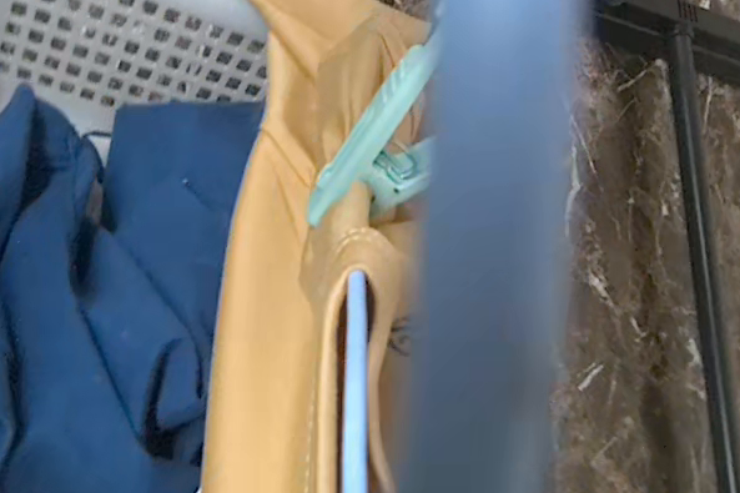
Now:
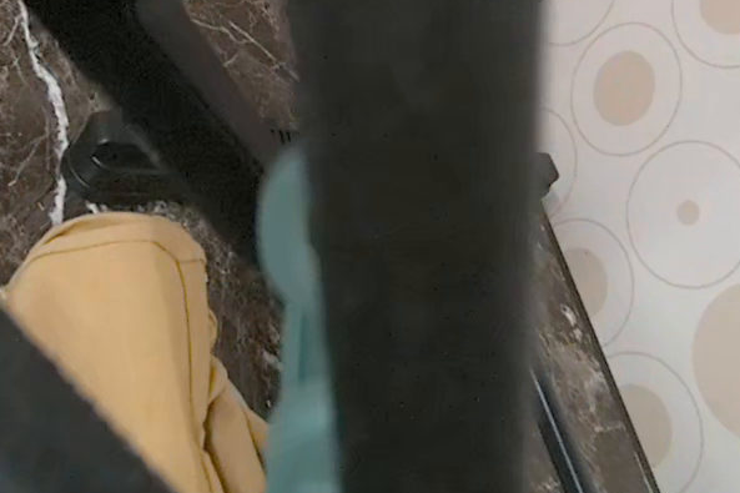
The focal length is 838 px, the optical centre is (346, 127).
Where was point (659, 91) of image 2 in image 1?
out of view
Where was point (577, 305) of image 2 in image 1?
out of view
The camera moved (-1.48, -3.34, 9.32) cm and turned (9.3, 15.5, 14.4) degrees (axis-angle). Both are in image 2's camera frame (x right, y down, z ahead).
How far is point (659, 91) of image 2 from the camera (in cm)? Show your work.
Same point in image 1: out of view, so can't triangulate
Estimated depth ≈ 66.8 cm
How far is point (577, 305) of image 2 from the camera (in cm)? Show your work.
Same point in image 1: out of view, so can't triangulate
Estimated depth ≈ 66.5 cm
